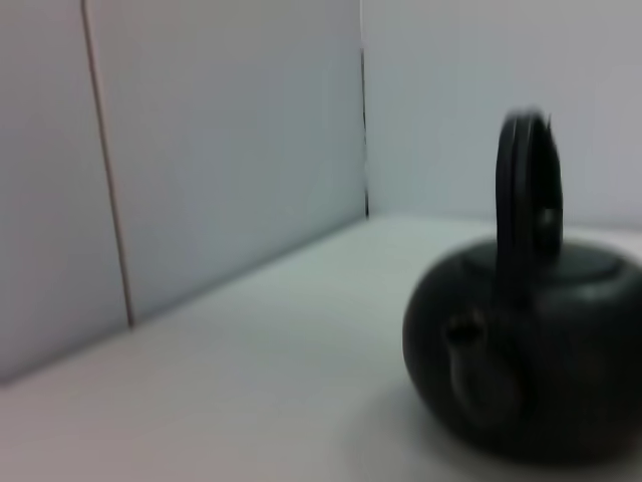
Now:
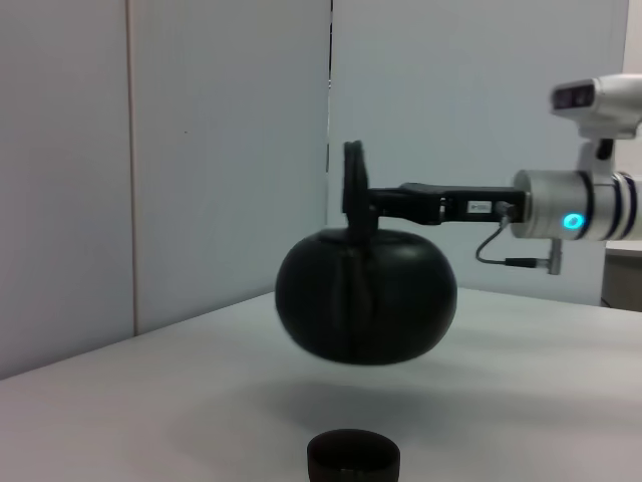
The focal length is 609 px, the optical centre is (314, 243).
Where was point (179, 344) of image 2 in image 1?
[185, 337]
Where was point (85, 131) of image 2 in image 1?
[20, 54]
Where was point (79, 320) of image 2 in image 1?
[48, 318]
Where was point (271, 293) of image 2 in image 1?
[306, 252]
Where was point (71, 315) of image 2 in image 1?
[35, 313]
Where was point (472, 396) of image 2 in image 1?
hidden
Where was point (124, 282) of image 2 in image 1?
[107, 259]
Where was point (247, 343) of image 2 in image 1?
[275, 330]
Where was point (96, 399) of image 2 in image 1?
[61, 443]
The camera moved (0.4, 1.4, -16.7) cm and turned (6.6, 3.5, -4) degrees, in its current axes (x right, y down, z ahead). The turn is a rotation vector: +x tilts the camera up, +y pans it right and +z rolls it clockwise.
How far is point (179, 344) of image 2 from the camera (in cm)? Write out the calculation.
In image 1: (185, 337)
Lens distortion: small
Without the rotation = (185, 337) rotated by (-6.6, -3.5, 4) degrees = (133, 401)
Parallax in y = 401 - 344 = 57 px
Pixels from centre = 401 - 243 = 158 px
Depth = (focal length * move down - pixels from centre * move ahead) / parallax = (609 * 1.4 - 158 * (-16.7)) / 57 = (852.6 - (-2638.6)) / 57 = 3491.2 / 57 = 61.2 cm
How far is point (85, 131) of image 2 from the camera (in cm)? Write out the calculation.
In image 1: (20, 54)
Lens distortion: small
Without the rotation = (20, 54) rotated by (-6.6, -3.5, 4) degrees = (-6, 103)
Parallax in x = -6 - 85 = -91 px
Pixels from centre = -6 - 314 = -320 px
Depth = (focal length * move right - pixels from centre * move ahead) / parallax = (609 * 0.4 - (-320) * (-16.7)) / (-91) = (243.6 - 5344) / (-91) = -5100.4 / (-91) = 56.0 cm
